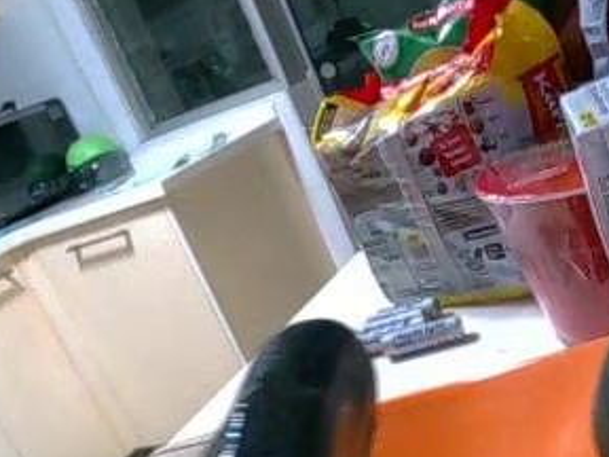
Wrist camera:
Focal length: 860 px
1. Could you estimate how far the spot at pixel x=478, y=159 is from the camera (inches)? Use a full sentence.
The camera sees the spot at pixel x=478, y=159 at a depth of 17.6 inches.
2. Could you estimate how far the spot at pixel x=487, y=288 is from the camera (inches)? Use a full sentence.
The camera sees the spot at pixel x=487, y=288 at a depth of 18.8 inches.
3. Could you estimate how far the spot at pixel x=603, y=331 is from the camera (inches)? Use a full sentence.
The camera sees the spot at pixel x=603, y=331 at a depth of 14.3 inches.
